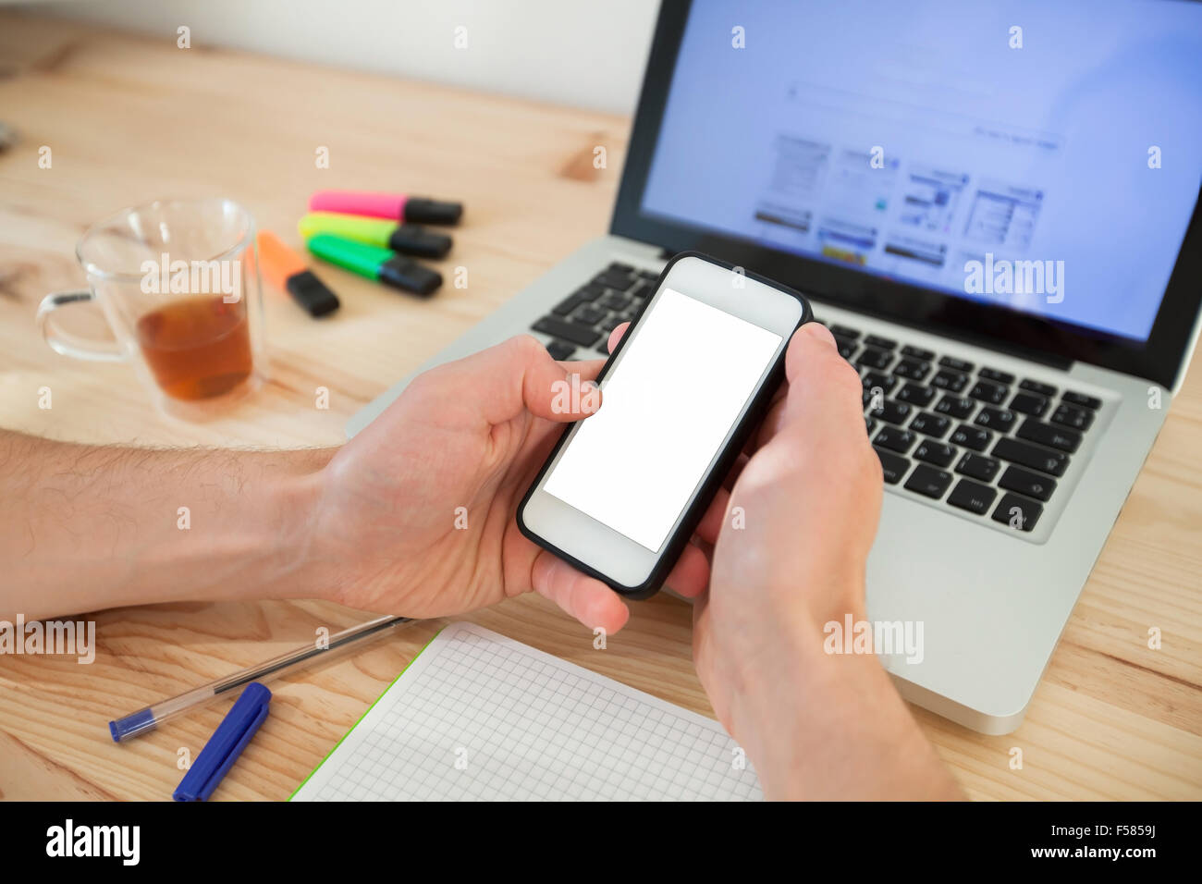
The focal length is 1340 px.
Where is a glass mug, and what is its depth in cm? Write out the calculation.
Position in the image: (172, 302)
Edges: (112, 215), (237, 399)
Span in the image = sqrt((237 - 112)^2 + (399 - 215)^2) = 222 px
True span: about 10.0 cm
Distance = focal length * true span / span in the image = 1340 * 10.0 / 222 = 60.4 cm
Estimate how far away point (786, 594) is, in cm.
44.4
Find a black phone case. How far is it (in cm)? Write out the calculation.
Position in the image: (714, 472)
Edges: (601, 581), (774, 283)
Span in the image = sqrt((774 - 601)^2 + (581 - 283)^2) = 345 px
True span: about 12.2 cm
Distance = focal length * true span / span in the image = 1340 * 12.2 / 345 = 47.4 cm
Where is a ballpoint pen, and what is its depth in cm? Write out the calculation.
Position in the image: (245, 677)
Edges: (111, 732), (411, 617)
Span in the image = sqrt((411 - 111)^2 + (732 - 617)^2) = 321 px
True span: about 11.2 cm
Distance = focal length * true span / span in the image = 1340 * 11.2 / 321 = 46.8 cm
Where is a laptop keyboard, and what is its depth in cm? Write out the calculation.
Position in the image: (906, 407)
Edges: (556, 306), (1070, 460)
Span in the image = sqrt((1070 - 556)^2 + (460 - 306)^2) = 537 px
True span: about 22.3 cm
Distance = focal length * true span / span in the image = 1340 * 22.3 / 537 = 55.6 cm
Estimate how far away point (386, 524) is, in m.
0.489
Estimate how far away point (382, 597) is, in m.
0.494
